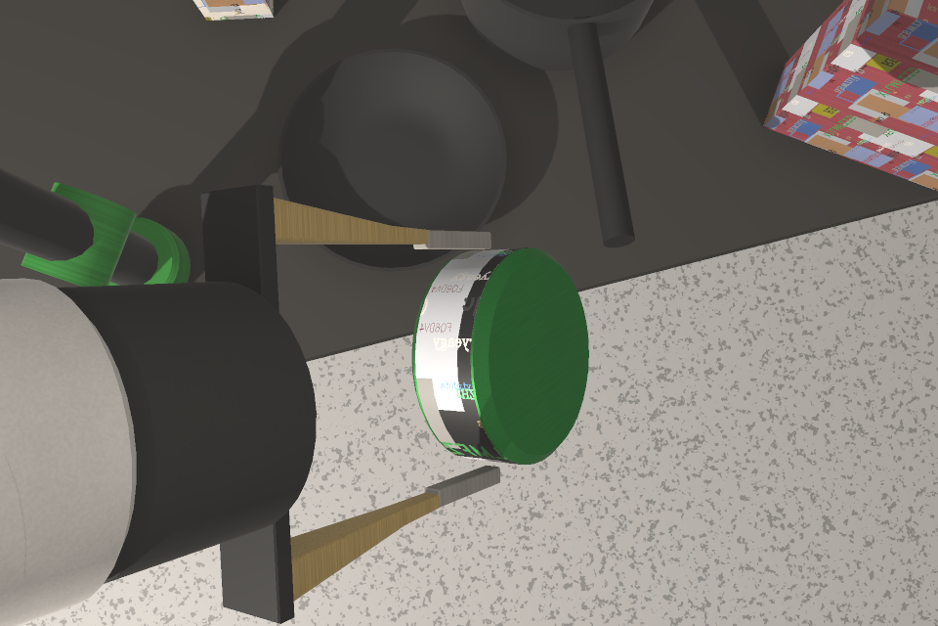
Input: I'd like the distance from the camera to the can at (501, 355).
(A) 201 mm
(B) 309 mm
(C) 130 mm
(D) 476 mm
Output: B
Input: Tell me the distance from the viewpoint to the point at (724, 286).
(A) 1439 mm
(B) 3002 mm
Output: A
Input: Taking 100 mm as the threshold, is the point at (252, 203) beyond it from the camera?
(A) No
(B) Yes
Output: B
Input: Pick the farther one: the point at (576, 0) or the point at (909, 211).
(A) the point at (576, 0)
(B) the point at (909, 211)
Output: B
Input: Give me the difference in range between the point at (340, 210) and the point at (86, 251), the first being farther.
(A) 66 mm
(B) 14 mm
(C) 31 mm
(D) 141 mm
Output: D
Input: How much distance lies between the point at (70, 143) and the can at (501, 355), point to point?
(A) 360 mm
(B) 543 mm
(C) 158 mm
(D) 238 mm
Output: B
